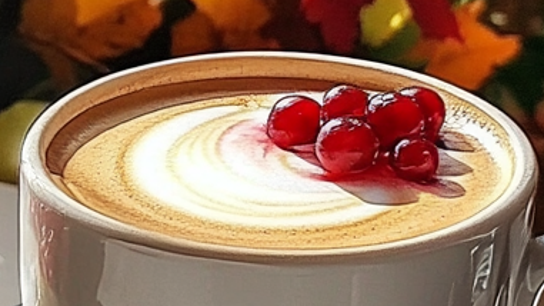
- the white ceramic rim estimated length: 3.7 in.
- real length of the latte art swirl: 3.1 in.
